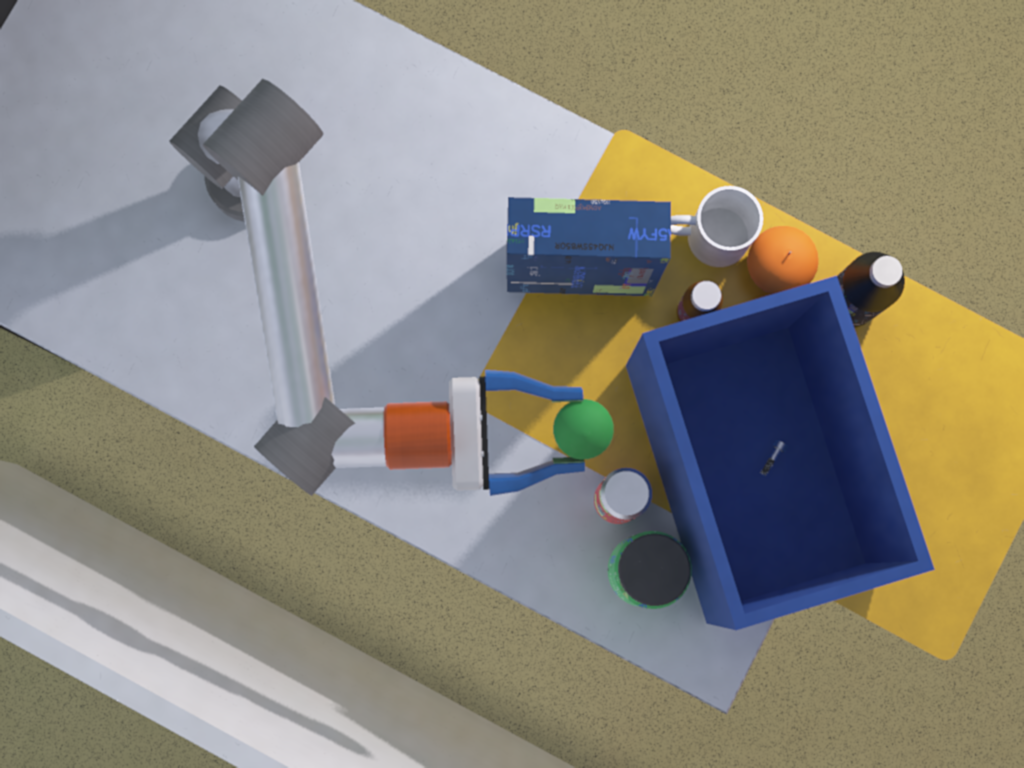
- What is the depth value of the jar located at x=650, y=570?
[A] 0.94 m
[B] 1.52 m
[C] 2.46 m
- B
- So how far away from us is point x=747, y=492 in this picture?
[A] 0.90 m
[B] 1.66 m
- B
- What's the camera depth reading for the bottle located at x=699, y=300?
[A] 1.59 m
[B] 0.37 m
[C] 0.77 m
- A
- What's the distance to the ball located at x=583, y=429 from the camera position?
[A] 1.37 m
[B] 0.68 m
- A
- Distance of the bottle located at x=699, y=300 relative to the box located at x=587, y=246?
[A] 0.16 m
[B] 0.05 m
[C] 0.09 m
- A
- What's the distance from my viewpoint to the box located at x=587, y=246?
[A] 1.49 m
[B] 0.97 m
- A
- what is distance of point x=185, y=693 to the camera
[A] 0.77 m
[B] 1.33 m
- B
- What's farther from the viewpoint: point x=279, y=602 or point x=884, y=278?
[A] point x=279, y=602
[B] point x=884, y=278
- A
